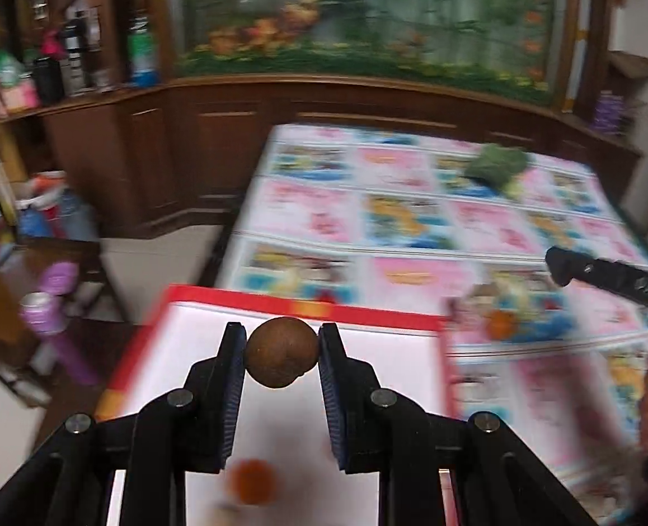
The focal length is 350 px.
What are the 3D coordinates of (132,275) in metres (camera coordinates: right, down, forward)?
(-0.826, 0.063, 1.334)

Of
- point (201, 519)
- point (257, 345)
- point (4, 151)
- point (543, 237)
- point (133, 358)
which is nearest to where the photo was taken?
point (257, 345)

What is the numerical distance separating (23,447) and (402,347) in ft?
3.958

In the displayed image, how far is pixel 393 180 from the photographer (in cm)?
56.6

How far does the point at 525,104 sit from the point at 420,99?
542 mm

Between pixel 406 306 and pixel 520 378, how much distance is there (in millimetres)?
150

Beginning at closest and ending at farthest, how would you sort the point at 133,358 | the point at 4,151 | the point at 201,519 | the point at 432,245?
the point at 201,519
the point at 133,358
the point at 432,245
the point at 4,151

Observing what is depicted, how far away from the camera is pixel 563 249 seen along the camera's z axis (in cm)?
21.1

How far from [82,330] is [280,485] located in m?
0.607

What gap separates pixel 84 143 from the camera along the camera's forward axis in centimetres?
117.2

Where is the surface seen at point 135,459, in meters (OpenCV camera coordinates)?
(-0.035, 0.039, 0.052)

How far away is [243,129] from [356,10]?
27.35 inches

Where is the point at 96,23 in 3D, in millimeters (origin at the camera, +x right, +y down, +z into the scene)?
(-1025, -1115, 1049)

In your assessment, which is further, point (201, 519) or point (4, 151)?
point (4, 151)

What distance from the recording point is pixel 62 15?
3.425 feet

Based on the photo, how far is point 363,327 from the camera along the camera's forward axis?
0.316 meters

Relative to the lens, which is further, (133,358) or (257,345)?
(133,358)

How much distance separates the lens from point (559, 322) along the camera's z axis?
35.2cm

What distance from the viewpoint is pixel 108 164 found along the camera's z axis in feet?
4.104

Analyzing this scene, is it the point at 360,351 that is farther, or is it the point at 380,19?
the point at 380,19

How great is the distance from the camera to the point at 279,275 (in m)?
0.375

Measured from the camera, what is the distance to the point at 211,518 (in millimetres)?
180

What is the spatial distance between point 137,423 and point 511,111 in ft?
5.362
